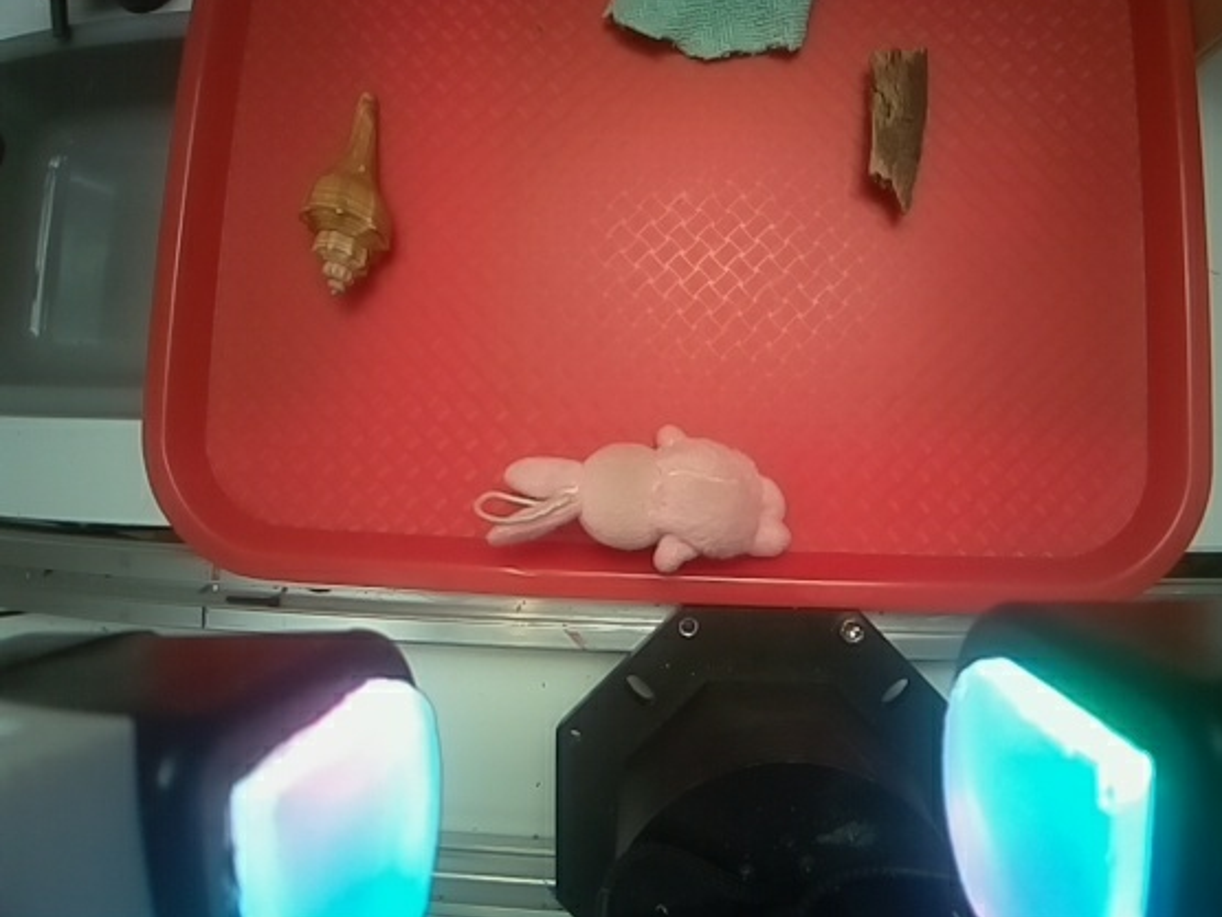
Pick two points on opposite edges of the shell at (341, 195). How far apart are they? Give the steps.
Physical span ≈ 2.7 cm
Endpoints: (306, 199), (378, 191)
Span in the image = sqrt((378 - 306)^2 + (199 - 191)^2) = 72 px
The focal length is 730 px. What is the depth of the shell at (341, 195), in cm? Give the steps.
Depth = focal length * physical span / span in the image = 730 * 2.7 / 72 = 27.4 cm
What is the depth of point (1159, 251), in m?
0.287
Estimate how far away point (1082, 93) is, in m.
0.295
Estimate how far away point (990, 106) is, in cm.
29.5
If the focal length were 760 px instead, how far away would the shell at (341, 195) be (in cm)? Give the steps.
Depth = focal length * physical span / span in the image = 760 * 2.7 / 72 = 28.5 cm
